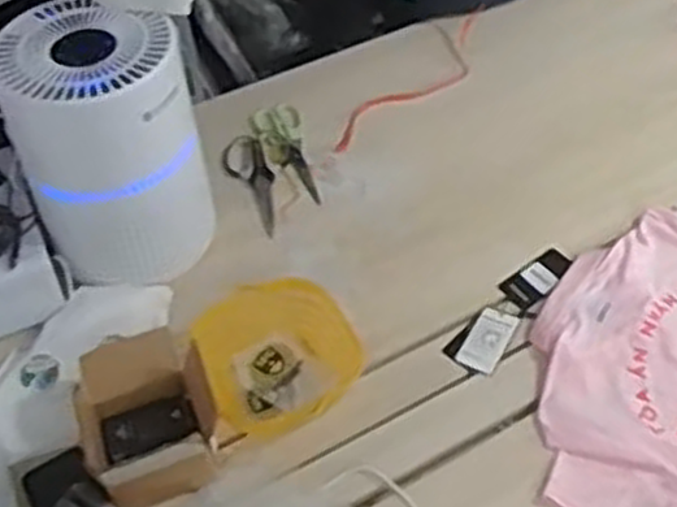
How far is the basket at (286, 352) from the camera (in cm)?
103.4
